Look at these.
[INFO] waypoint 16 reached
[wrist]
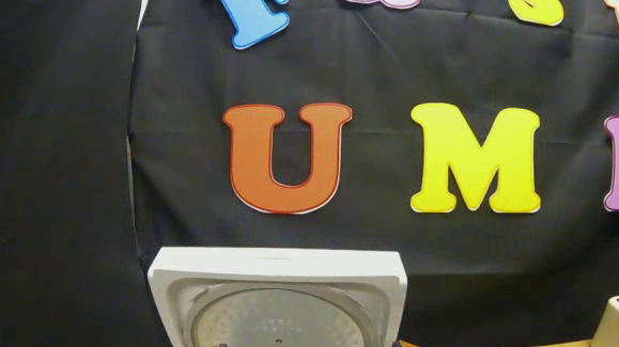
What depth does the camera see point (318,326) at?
26.8 cm

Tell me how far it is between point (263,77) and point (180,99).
22.3 cm

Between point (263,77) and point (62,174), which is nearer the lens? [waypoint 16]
point (62,174)

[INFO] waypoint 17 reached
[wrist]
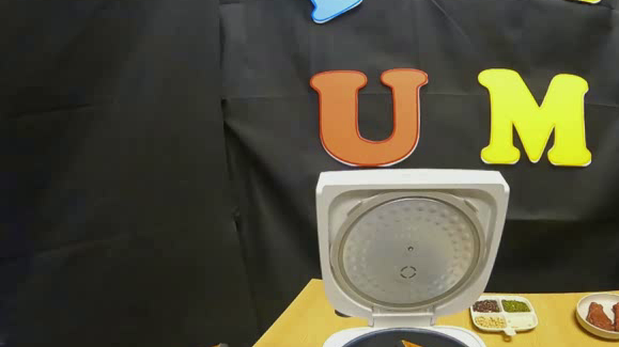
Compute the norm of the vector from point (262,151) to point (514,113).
69.2 cm

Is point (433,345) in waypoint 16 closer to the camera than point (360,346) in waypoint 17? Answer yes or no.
no

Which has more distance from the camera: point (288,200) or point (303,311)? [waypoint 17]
point (288,200)

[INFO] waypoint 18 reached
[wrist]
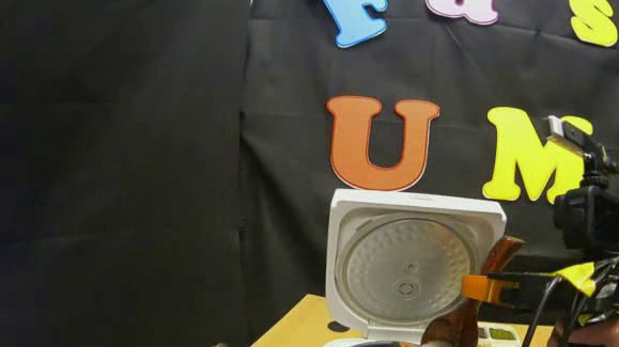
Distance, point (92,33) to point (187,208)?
54.1 cm

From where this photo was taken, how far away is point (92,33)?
57.2 cm

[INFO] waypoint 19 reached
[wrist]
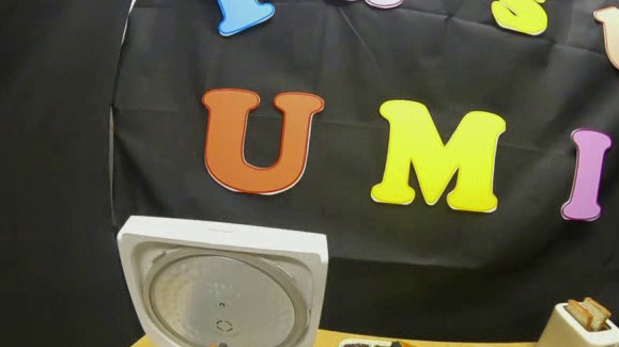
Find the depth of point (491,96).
76.7 cm

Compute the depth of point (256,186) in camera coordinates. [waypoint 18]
97.8 cm

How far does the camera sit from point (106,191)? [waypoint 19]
80.5 cm

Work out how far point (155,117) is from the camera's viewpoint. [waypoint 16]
81.1 cm

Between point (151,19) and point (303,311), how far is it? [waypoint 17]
87.0 cm

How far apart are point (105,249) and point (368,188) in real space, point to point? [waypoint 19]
73.3 cm

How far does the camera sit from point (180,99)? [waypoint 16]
81.4 cm

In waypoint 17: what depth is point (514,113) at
76.6 cm

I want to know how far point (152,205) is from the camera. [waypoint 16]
81.4 cm

